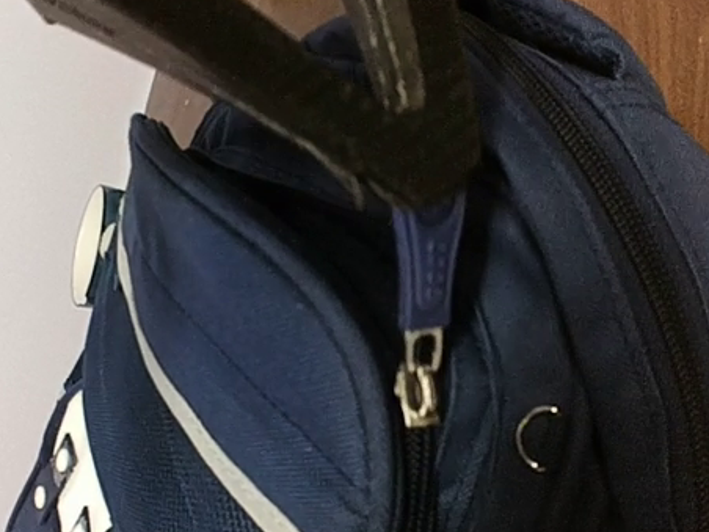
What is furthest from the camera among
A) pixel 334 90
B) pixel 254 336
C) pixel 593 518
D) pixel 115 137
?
pixel 115 137

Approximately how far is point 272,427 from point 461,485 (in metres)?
0.041

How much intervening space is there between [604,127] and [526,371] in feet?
0.175

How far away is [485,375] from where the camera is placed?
0.319 ft

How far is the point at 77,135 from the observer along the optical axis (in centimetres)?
58.8

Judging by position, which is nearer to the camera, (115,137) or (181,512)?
(181,512)

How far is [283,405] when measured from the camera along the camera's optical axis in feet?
0.346

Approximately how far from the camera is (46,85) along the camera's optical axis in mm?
560

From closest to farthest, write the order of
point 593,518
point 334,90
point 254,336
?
point 334,90, point 593,518, point 254,336

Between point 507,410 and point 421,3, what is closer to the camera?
point 421,3

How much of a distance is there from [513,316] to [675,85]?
113 millimetres

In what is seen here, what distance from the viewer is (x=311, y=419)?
3.94 inches

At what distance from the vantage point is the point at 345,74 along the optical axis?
0.070 metres

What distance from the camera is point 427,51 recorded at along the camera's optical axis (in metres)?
0.073

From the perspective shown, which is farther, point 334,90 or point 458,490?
point 458,490

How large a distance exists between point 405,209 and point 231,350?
0.190ft

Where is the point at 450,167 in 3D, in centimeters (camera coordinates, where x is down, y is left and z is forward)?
(-1.6, -1.5, 8.1)

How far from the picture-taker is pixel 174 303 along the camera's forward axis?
0.135 metres

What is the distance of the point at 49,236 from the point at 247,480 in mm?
583

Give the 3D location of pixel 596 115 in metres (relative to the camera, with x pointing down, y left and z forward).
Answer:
(-0.033, -0.051, 0.101)

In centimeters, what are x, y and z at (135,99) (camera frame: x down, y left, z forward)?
(-22.3, 28.5, 63.5)

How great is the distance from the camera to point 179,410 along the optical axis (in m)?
0.124

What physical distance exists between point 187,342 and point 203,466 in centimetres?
3.2
